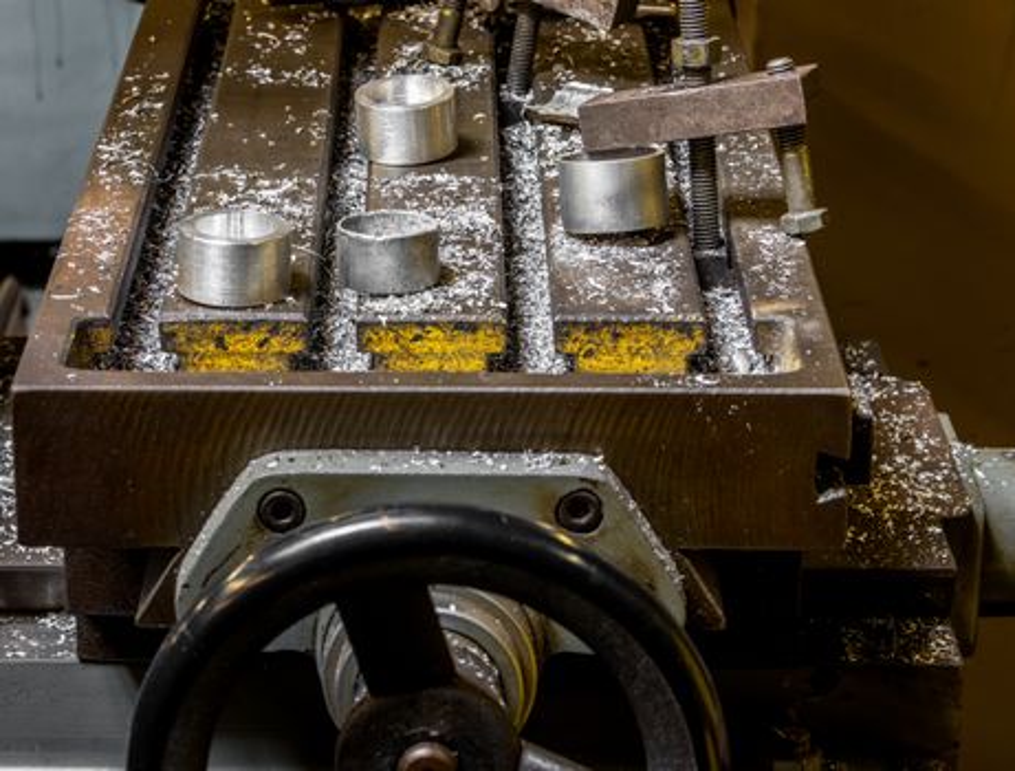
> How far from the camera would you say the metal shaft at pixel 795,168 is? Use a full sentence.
Seen from the camera, the metal shaft at pixel 795,168 lies at a depth of 1.39 m.
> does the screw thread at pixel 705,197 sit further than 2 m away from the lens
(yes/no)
No.
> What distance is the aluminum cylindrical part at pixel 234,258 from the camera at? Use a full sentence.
The camera is separated from the aluminum cylindrical part at pixel 234,258 by 1.32 m.
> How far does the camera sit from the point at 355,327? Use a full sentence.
Along the camera's viewing axis, the point at 355,327 is 1.32 m out.
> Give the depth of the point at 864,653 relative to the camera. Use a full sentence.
In this image, the depth of the point at 864,653 is roughly 1.37 m.
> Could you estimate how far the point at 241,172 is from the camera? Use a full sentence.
The point at 241,172 appears at a camera distance of 1.44 m.
